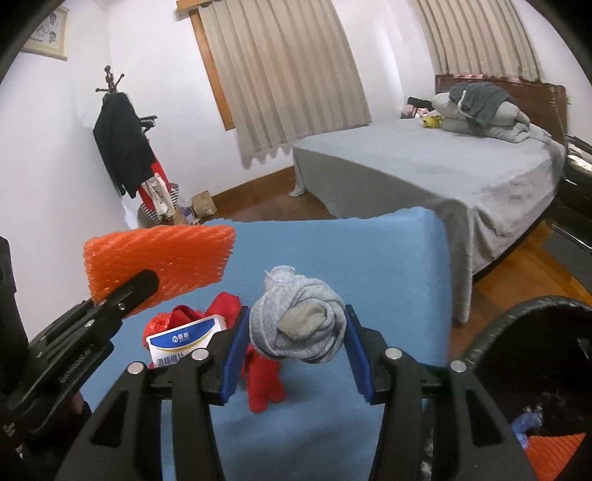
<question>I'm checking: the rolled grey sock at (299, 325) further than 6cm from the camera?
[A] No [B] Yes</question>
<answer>[B] Yes</answer>
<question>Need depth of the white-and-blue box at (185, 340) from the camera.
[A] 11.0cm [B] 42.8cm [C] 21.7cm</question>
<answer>[C] 21.7cm</answer>
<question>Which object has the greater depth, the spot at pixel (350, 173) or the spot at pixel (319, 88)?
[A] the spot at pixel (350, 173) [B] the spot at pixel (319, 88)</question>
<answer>[B] the spot at pixel (319, 88)</answer>
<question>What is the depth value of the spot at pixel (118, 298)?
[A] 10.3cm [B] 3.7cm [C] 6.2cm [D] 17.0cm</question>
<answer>[A] 10.3cm</answer>
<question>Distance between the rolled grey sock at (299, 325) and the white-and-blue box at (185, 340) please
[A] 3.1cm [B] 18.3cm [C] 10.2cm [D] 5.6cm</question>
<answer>[B] 18.3cm</answer>
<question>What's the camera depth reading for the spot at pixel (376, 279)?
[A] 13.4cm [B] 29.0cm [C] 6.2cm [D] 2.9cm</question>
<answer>[B] 29.0cm</answer>
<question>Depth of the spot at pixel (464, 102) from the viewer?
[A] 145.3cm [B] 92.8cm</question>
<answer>[B] 92.8cm</answer>
